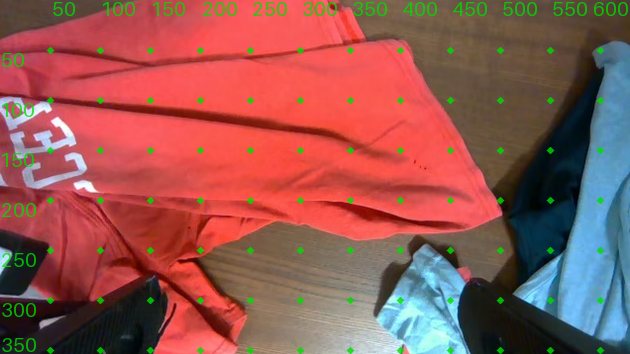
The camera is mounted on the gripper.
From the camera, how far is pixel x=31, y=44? Roughly 0.342 m.
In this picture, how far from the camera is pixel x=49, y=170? Looks like 0.317 m.
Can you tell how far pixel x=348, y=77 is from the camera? Somewhere near 0.357 m.
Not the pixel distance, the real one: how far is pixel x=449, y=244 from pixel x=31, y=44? My estimate is 0.505 m.
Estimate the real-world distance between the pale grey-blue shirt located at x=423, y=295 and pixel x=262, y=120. Just about 0.247 m.
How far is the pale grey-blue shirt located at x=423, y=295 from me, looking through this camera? Somewhere near 0.323 m.
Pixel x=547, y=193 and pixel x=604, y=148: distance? Looks like 0.076 m.
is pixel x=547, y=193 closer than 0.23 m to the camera no
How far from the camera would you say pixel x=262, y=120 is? Maybe 0.351 m.
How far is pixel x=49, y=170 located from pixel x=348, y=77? Approximately 0.324 m.
